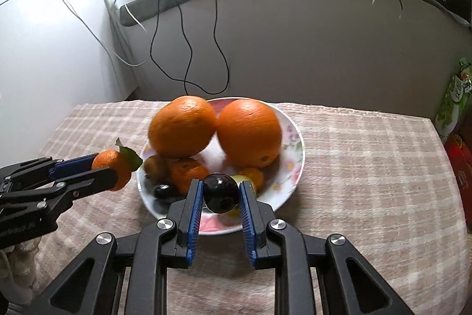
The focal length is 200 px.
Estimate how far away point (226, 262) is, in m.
0.150
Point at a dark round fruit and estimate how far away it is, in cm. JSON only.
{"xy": [220, 193], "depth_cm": 11.4}
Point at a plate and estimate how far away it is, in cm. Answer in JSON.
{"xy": [295, 138], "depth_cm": 19.6}
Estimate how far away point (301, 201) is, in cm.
17.8
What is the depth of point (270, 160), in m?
0.183
